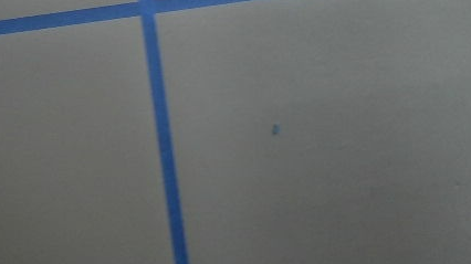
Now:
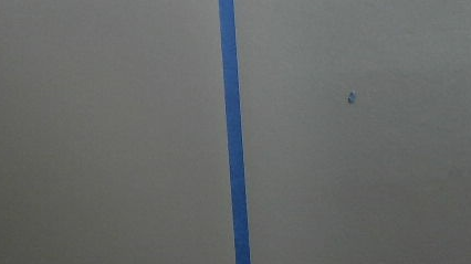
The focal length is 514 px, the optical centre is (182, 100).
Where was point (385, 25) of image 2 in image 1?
[301, 59]
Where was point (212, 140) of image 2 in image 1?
[149, 179]
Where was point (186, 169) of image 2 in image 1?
[126, 208]
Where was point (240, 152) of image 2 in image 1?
[176, 188]
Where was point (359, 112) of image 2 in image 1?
[284, 141]
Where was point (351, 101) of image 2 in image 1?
[275, 132]
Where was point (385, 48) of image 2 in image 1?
[302, 80]
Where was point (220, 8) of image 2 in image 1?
[147, 53]
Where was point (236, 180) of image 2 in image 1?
[174, 215]
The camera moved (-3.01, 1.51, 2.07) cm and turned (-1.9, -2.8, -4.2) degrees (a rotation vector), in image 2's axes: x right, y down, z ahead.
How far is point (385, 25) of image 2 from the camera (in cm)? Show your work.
Same point in image 1: (301, 59)
Lens distortion: small
With the camera's turn undone = (301, 59) rotated by (1.9, 2.8, 4.2) degrees = (332, 51)
Parallax in x = 332 - 385 = -53 px
Pixels from centre = 332 - 182 = 150 px
Depth = (focal length * move right - pixels from centre * move ahead) / parallax = (514 * (-3.01) - 150 * 2.07) / (-53) = (-1547.14 - 310.5) / (-53) = -1857.64 / (-53) = 35.0 cm
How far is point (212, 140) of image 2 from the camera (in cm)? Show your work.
Same point in image 1: (149, 179)
Lens distortion: small
With the camera's turn undone = (149, 179) rotated by (1.9, 2.8, 4.2) degrees = (169, 160)
Parallax in x = 169 - 212 = -43 px
Pixels from centre = 169 - 182 = -13 px
Depth = (focal length * move right - pixels from centre * move ahead) / parallax = (514 * (-3.01) - (-13) * 2.07) / (-43) = (-1547.14 - (-26.91)) / (-43) = -1520.23 / (-43) = 35.4 cm
